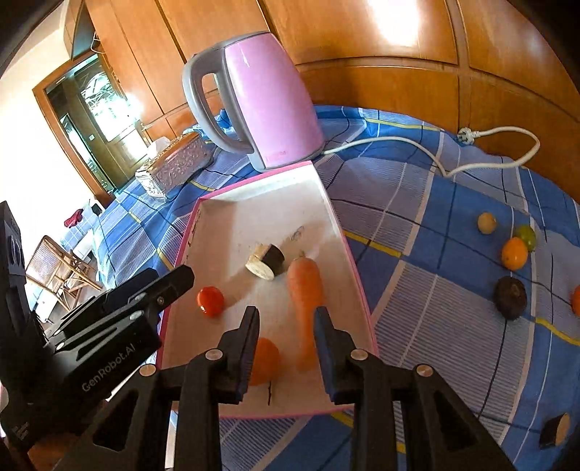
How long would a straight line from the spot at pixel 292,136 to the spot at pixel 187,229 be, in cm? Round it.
approximately 21 centimetres
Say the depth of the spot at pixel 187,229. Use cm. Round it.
approximately 29 centimetres
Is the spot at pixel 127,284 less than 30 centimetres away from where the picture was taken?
yes
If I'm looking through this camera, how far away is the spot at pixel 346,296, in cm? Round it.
approximately 19 centimetres
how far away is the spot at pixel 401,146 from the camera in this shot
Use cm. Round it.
approximately 31 centimetres
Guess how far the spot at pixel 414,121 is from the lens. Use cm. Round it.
approximately 32 centimetres
